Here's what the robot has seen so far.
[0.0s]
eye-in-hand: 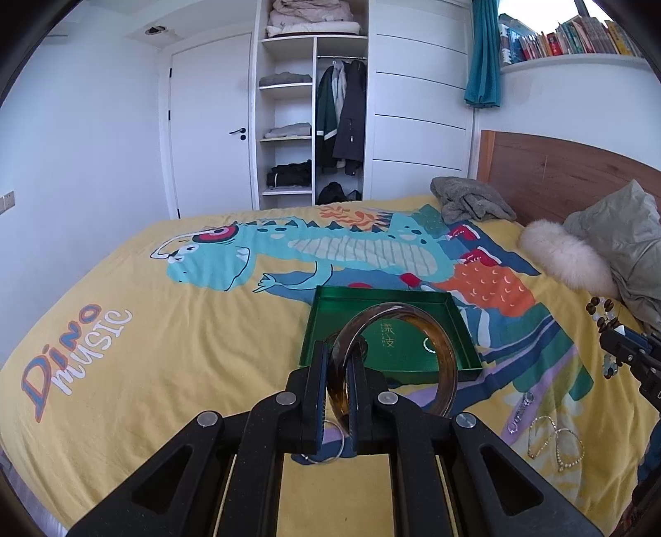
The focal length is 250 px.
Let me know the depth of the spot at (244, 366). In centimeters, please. About 38.9 cm
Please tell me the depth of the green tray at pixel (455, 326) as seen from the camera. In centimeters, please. About 47.8 cm
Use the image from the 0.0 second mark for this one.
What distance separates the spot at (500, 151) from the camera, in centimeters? About 102.6 cm
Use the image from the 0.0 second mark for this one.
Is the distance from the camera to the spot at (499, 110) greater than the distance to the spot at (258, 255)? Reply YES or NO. YES
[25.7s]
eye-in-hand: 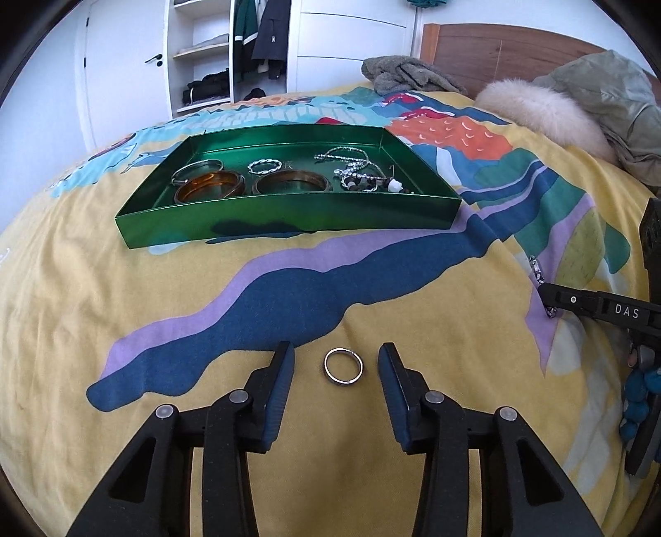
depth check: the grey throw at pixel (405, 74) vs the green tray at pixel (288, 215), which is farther The grey throw
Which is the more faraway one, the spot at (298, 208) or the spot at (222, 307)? The spot at (298, 208)
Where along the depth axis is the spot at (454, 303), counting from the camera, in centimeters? About 15.5 cm
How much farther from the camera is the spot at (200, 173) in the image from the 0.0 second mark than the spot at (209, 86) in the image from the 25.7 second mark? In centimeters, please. 90.2 cm
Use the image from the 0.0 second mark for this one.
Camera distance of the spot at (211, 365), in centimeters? About 38.1 cm
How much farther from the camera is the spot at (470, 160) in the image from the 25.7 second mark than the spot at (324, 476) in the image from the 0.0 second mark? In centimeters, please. 5.7 cm
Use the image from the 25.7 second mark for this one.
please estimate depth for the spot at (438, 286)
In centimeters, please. About 16.4 cm
